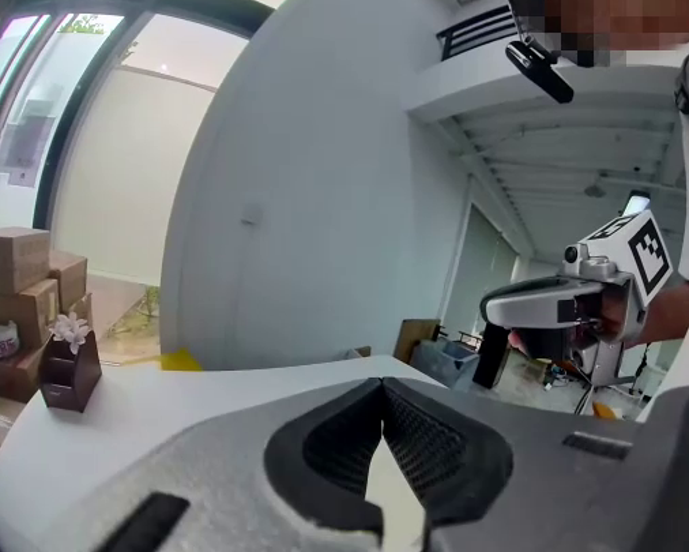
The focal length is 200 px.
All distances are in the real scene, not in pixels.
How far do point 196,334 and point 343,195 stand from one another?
110.8 centimetres

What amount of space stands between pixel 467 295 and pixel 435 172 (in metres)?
1.842

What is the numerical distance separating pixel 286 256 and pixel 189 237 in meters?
0.483

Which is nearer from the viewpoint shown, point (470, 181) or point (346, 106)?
point (346, 106)

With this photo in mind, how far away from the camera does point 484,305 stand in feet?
0.521

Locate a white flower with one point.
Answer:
(71, 329)

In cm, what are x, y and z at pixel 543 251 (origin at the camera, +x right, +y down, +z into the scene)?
(438.2, -57.3, 326.9)

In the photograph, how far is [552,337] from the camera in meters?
0.125

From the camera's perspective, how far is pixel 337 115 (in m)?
1.073

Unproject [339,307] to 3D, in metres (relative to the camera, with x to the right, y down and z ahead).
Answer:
(-0.033, 0.207, 1.353)

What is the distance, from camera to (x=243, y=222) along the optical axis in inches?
38.07

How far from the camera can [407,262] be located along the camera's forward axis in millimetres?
1622

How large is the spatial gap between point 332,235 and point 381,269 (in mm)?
471

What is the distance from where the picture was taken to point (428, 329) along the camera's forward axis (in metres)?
1.922

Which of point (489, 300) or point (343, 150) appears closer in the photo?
point (489, 300)

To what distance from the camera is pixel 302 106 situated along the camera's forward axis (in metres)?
0.967

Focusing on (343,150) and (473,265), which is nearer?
(343,150)

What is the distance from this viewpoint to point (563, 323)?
0.351ft
